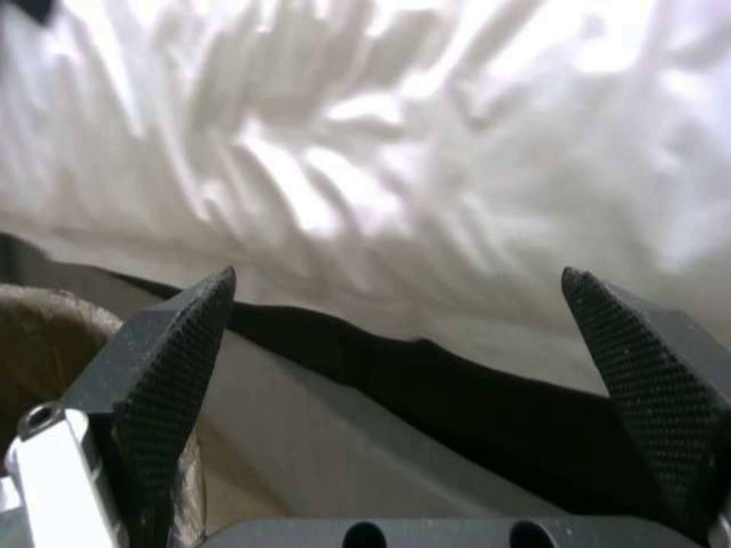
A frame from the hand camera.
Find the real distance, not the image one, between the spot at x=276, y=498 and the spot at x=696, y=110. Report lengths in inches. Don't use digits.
nineteen inches
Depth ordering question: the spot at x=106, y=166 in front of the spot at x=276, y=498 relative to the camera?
yes
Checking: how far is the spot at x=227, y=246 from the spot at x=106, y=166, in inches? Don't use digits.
six inches
